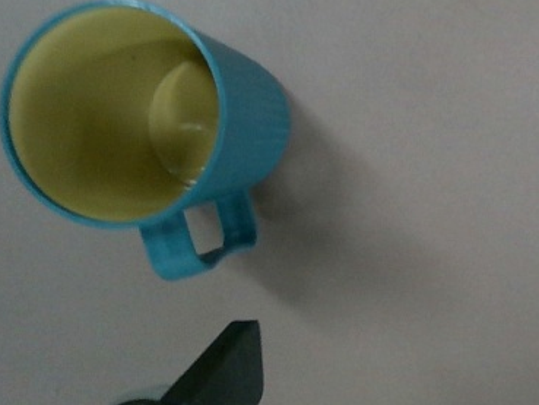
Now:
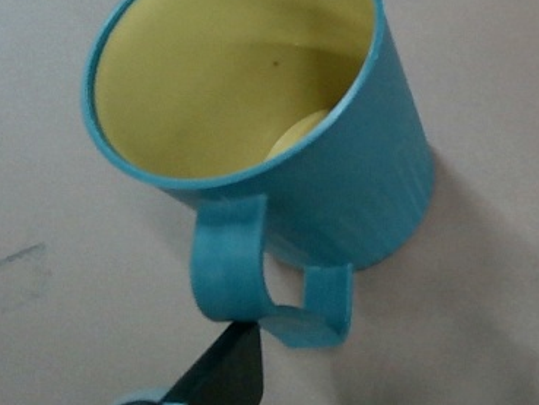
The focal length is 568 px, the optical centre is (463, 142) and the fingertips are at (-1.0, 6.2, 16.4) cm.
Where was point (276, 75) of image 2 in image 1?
[137, 62]
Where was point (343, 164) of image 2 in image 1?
[232, 168]
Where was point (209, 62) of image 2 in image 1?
[80, 78]
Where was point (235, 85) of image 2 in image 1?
[110, 79]
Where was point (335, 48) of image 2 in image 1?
[177, 37]
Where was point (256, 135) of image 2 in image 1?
[138, 94]
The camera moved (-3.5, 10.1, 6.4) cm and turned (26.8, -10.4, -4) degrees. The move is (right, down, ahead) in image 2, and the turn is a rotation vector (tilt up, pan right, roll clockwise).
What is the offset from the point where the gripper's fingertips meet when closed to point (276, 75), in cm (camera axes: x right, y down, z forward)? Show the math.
Same point in image 1: (137, 62)
Lens distortion: small
Without the rotation = (137, 62) rotated by (-26.8, 10.4, 4) degrees = (252, 312)
Shift in y = 312 - 75 = 237 px
Pixels from centre = 312 - 142 = 170 px
Depth = (focal length × move down - pixels from centre × move ahead) / shift = (568 × 10.1 - 170 × 6.4) / 237 = (5736.8 - 1088) / 237 = 4648.8 / 237 = 19.6 cm
Right of the camera = (x - centre x) × depth / focal length = (276 - 463) × 19.6 / 568 = -6.5 cm
Down from the camera = (y - centre y) × depth / focal length = (75 - 142) × 19.6 / 568 = -2.3 cm
Offset = (right, down, depth) - fingertips = (-6.5, -2.3, 19.6) - (-1.0, 6.2, 16.4) = (-5.5, -8.5, 3.2) cm
Between the fingers? no
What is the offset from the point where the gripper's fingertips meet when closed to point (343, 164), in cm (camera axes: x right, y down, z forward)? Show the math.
Same point in image 1: (232, 168)
Lens distortion: small
Without the rotation = (232, 168) rotated by (-26.8, 10.4, 4) degrees = (313, 437)
Shift in y = 437 - 164 = 273 px
Pixels from centre = 437 - 142 = 295 px
Depth = (focal length × move down - pixels from centre × move ahead) / shift = (568 × 10.1 - 295 × 6.4) / 273 = (5736.8 - 1888) / 273 = 3848.8 / 273 = 14.1 cm
Right of the camera = (x - centre x) × depth / focal length = (343 - 463) × 14.1 / 568 = -3.0 cm
Down from the camera = (y - centre y) × depth / focal length = (164 - 142) × 14.1 / 568 = 0.5 cm
Offset = (right, down, depth) - fingertips = (-3.0, 0.5, 14.1) - (-1.0, 6.2, 16.4) = (-2.0, -5.7, -2.3) cm
Between the fingers? no
